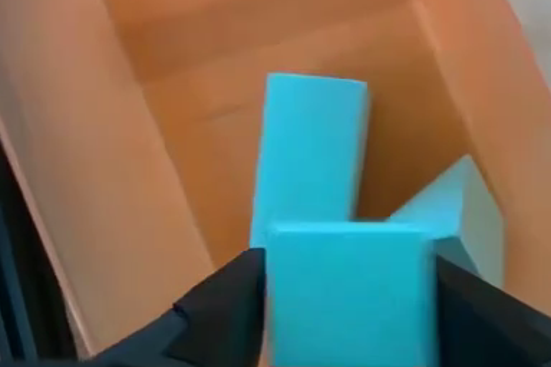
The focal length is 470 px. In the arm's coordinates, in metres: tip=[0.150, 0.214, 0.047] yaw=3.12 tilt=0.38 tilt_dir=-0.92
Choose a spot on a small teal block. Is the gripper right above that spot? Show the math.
Small teal block: pixel (350, 268)
Spot straight below the gripper: (344, 273)
Offset right in the image ≈ 0.005 m
Offset up in the image ≈ 0.007 m
Image right, in the arm's axes = (cos(yaw), sin(yaw)) = (cos(3.12), sin(3.12)) = (-1.000, 0.022)
Image up, in the arm's axes = (-sin(yaw), cos(yaw)) = (-0.022, -1.000)
Move = offset right × image right + offset up × image up = 0.005 × (-1.000, 0.022) + 0.007 × (-0.022, -1.000) = (-0.005, -0.007) m
New position = tip + move = (0.150, 0.214) + (-0.005, -0.007) = (0.145, 0.207) m
Length of the move = √((-0.005)² + (-0.007)²) = 0.009 m
Lined up (within 0.02 m)? 0.009 < 0.02, so yes
